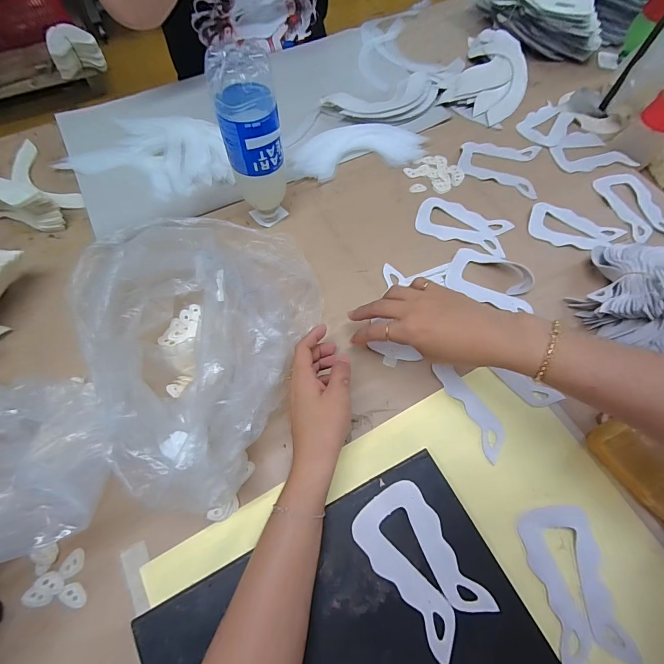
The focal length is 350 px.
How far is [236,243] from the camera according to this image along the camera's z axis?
42.6 centimetres

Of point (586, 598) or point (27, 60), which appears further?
point (27, 60)

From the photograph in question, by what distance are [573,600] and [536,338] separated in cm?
25.0

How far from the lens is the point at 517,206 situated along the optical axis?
1.644ft

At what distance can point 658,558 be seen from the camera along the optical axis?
0.34 metres

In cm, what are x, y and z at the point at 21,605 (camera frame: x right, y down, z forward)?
(-27.9, 24.6, 31.8)

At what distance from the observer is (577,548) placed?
33.7 centimetres

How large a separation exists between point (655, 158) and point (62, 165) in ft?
3.03

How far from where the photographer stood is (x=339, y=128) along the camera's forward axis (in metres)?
0.57

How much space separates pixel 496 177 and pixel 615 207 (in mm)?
171

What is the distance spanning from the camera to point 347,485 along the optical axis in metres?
0.34

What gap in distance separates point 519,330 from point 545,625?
26.4cm

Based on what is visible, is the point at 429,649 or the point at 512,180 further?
the point at 512,180

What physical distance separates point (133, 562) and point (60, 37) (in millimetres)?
2162

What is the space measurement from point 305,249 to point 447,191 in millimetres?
233

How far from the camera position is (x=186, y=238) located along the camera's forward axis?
0.40m

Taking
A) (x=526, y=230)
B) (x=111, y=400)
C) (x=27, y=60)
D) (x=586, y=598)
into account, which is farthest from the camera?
(x=27, y=60)

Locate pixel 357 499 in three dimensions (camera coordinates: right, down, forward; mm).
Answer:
(25, 159, 336)

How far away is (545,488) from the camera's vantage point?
0.36 m

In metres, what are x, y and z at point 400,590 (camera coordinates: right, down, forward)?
(0.059, 0.224, 0.306)

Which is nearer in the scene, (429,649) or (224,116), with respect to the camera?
(429,649)

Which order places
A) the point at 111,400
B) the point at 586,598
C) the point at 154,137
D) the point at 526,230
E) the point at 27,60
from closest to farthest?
the point at 111,400
the point at 586,598
the point at 526,230
the point at 154,137
the point at 27,60

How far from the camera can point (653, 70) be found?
500 millimetres
